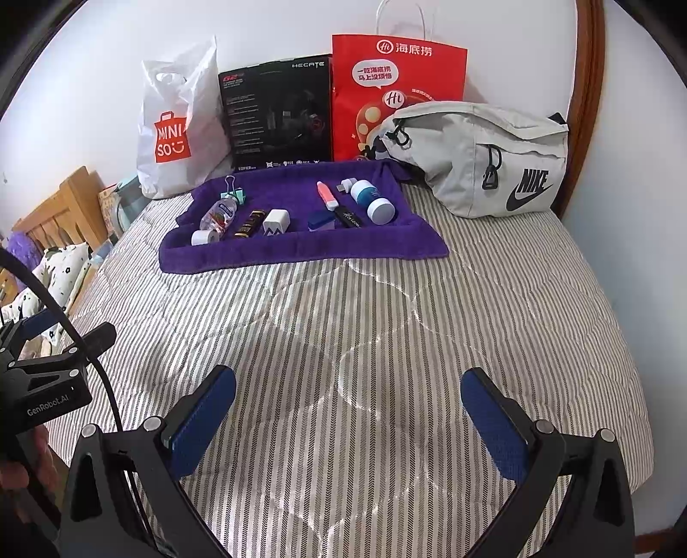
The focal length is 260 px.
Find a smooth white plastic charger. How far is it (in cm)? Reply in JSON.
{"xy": [275, 222], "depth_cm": 32.1}
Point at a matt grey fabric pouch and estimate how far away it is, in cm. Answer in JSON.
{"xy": [480, 158], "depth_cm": 29.5}
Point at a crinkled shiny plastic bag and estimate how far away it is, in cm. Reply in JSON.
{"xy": [180, 128], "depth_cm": 33.3}
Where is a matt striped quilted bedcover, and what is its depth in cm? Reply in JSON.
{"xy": [386, 343], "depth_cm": 24.1}
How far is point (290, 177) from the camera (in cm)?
42.1
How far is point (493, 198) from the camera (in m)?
0.33
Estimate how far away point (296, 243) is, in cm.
29.3
